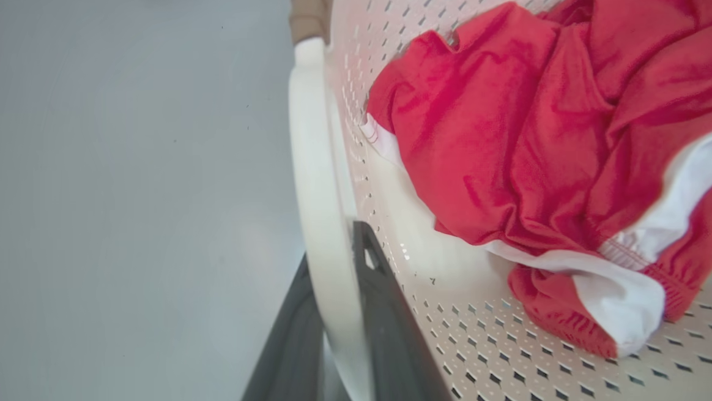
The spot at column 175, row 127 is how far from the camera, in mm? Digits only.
401
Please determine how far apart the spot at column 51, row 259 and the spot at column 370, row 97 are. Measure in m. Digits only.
0.516
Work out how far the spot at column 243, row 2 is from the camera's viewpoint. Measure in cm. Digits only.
39.8
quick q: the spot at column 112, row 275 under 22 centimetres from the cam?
no
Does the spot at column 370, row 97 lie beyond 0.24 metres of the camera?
no
